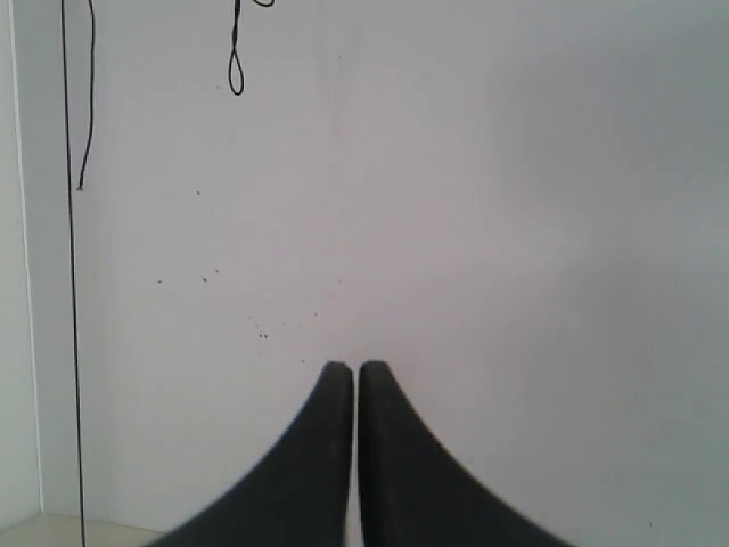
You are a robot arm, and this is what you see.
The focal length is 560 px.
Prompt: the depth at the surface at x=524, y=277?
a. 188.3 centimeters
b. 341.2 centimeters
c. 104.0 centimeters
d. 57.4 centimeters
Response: d.

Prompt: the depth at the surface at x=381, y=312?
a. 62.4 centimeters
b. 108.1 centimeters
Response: a.

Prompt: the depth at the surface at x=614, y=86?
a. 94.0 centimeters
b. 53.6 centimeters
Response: b.

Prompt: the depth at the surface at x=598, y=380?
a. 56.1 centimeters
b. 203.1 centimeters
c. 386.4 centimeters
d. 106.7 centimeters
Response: a.

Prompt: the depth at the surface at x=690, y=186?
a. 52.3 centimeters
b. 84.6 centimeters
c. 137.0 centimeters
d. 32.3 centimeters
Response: a.

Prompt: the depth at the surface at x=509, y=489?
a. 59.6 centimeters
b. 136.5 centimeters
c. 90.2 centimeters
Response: a.

